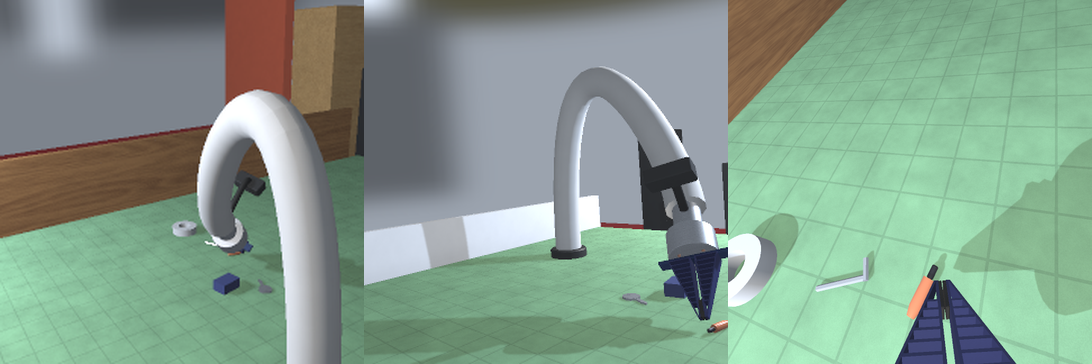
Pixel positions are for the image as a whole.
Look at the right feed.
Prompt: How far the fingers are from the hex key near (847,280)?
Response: around 87 mm

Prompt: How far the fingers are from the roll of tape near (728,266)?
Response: around 224 mm

